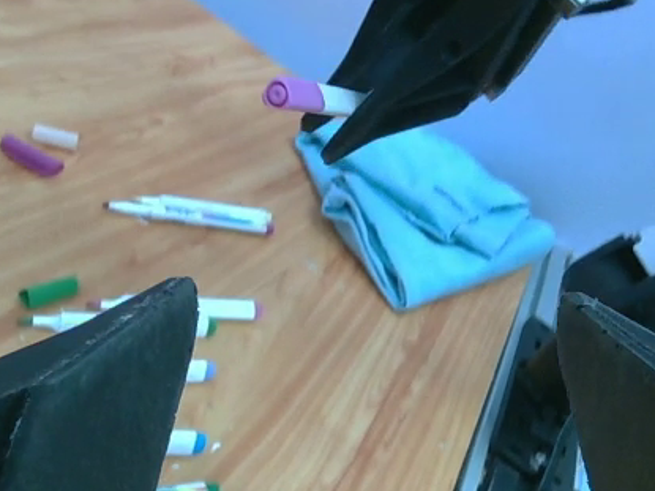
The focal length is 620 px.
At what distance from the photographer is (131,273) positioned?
0.41m

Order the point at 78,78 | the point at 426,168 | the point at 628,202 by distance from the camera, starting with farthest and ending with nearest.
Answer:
the point at 628,202 > the point at 426,168 > the point at 78,78

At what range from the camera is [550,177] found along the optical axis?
2.479ft

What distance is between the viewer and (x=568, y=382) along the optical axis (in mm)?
135

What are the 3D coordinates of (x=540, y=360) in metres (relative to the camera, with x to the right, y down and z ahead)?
(0.178, 0.096, 0.504)

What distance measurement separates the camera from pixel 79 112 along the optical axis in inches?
20.22

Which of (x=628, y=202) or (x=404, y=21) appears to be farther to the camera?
(x=628, y=202)

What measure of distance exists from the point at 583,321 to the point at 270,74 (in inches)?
26.27

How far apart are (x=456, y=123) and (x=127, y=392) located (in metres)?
0.71

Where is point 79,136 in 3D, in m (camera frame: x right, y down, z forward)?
(-0.192, -0.085, 0.491)

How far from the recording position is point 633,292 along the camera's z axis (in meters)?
0.42

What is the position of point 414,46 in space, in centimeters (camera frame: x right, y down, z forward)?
(3.9, -9.0, 27.3)

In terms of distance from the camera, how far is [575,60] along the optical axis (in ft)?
2.26

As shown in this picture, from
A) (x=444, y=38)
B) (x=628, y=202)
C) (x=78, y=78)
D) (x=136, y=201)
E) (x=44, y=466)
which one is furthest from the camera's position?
(x=628, y=202)

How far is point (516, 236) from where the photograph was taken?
656mm

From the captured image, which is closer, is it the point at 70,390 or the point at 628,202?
the point at 70,390

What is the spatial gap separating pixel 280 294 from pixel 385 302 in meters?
0.10

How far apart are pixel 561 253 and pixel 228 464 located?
0.56m

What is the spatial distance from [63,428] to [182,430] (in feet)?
0.89

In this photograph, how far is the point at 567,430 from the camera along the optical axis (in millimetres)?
489

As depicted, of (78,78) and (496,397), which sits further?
(78,78)

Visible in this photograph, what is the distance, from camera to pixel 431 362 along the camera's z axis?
49.4 cm
